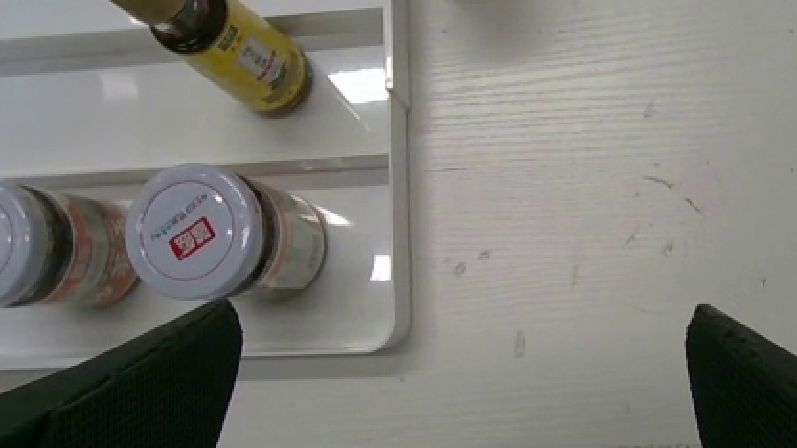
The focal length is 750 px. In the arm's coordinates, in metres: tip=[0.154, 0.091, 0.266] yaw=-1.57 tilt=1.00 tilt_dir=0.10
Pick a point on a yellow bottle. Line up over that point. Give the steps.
Yellow bottle: at (192, 16)
Going straight down, the gripper lands at: (550, 322)
Error right in the picture: about -0.142 m
Error up in the picture: about 0.126 m
Picture right, in the arm's axes = (cos(yaw), sin(yaw)) = (cos(-1.57), sin(-1.57)) = (0.001, -1.000)
Picture up, in the arm's axes = (-sin(yaw), cos(yaw)) = (1.000, 0.001)
Move = error right * picture right + error up * picture up = -0.142 * (0.001, -1.000) + 0.126 * (1.000, 0.001) = (0.126, 0.142) m
Goal = tip + move = (0.154, 0.091) + (0.126, 0.142) = (0.280, 0.233) m
Length of the move = sqrt(0.126^2 + 0.142^2) = 0.190 m
Lined up to begin with (within 0.02 m)? 0.190 >= 0.02, so no
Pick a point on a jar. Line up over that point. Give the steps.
Jar: at (213, 236)
Going straight down, the gripper lands at: (550, 322)
Error right in the picture: about -0.140 m
Error up in the picture: about 0.036 m
Picture right, in the arm's axes = (cos(yaw), sin(yaw)) = (cos(-1.57), sin(-1.57)) = (0.001, -1.000)
Picture up, in the arm's axes = (-sin(yaw), cos(yaw)) = (1.000, 0.001)
Move = error right * picture right + error up * picture up = -0.140 * (0.001, -1.000) + 0.036 * (1.000, 0.001) = (0.036, 0.140) m
Goal = tip + move = (0.154, 0.091) + (0.036, 0.140) = (0.190, 0.231) m
Length of the move = sqrt(0.036^2 + 0.140^2) = 0.145 m
Lined up to begin with (within 0.02 m)? 0.145 >= 0.02, so no
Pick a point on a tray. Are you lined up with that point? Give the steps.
Tray: at (56, 92)
Going straight down, the gripper lands at: (550, 322)
Error right in the picture: about -0.296 m
Error up in the picture: about 0.134 m
Picture right, in the arm's axes = (cos(yaw), sin(yaw)) = (cos(-1.57), sin(-1.57)) = (0.001, -1.000)
Picture up, in the arm's axes = (-sin(yaw), cos(yaw)) = (1.000, 0.001)
Move = error right * picture right + error up * picture up = -0.296 * (0.001, -1.000) + 0.134 * (1.000, 0.001) = (0.134, 0.296) m
Goal = tip + move = (0.154, 0.091) + (0.134, 0.296) = (0.288, 0.387) m
Length of the move = sqrt(0.134^2 + 0.296^2) = 0.325 m
Lined up (within 0.02 m)? 0.325 >= 0.02, so no
